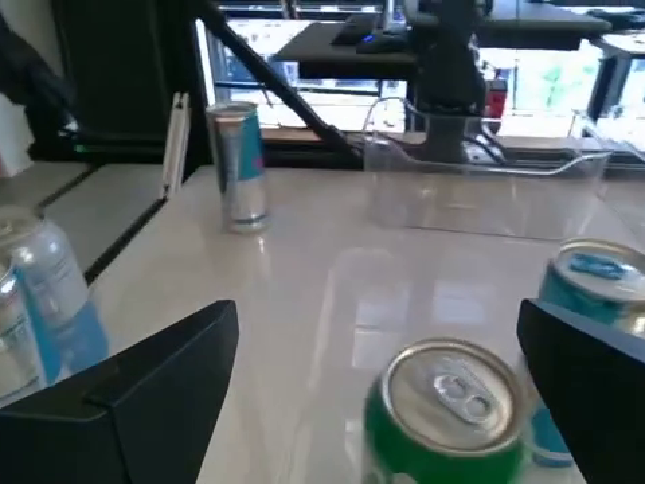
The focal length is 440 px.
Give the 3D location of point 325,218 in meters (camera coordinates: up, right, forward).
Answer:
(0.029, 0.005, 0.537)

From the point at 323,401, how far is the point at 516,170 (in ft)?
1.471

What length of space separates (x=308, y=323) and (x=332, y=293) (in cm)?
4.5

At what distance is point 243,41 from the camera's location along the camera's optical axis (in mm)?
585

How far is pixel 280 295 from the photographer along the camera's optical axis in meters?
0.417

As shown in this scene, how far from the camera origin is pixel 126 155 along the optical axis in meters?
0.695

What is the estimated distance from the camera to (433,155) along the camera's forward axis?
2.028 ft

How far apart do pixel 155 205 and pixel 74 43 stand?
327mm

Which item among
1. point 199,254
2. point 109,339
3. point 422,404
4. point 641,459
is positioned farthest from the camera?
point 199,254

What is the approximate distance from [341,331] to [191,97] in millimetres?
436

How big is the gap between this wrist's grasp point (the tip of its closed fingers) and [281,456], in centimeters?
21.6

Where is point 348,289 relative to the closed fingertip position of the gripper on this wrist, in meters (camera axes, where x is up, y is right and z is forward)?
(-0.027, 0.011, 0.314)

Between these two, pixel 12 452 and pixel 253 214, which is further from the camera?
pixel 253 214

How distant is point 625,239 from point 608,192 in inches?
5.04

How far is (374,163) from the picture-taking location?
53.6 cm

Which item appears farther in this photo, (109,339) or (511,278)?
(511,278)

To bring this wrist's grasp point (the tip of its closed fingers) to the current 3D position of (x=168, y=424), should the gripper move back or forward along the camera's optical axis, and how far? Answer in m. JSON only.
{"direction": "back", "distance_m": 0.034}

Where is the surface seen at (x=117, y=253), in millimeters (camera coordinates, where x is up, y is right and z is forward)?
(-12, -222, 483)

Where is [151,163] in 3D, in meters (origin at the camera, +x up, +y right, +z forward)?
(0.123, -0.267, 0.694)

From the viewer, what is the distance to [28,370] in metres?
0.233

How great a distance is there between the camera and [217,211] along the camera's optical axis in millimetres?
557

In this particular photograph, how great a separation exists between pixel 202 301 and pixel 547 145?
0.550m

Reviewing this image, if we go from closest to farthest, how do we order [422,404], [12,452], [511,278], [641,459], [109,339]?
1. [12,452]
2. [641,459]
3. [422,404]
4. [109,339]
5. [511,278]

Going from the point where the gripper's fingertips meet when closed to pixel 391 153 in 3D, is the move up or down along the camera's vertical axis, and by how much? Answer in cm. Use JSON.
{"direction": "up", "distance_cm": 12.6}

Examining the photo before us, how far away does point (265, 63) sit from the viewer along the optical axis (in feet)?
1.929

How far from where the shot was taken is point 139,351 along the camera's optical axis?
7.8 centimetres

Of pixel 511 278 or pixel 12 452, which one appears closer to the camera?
pixel 12 452
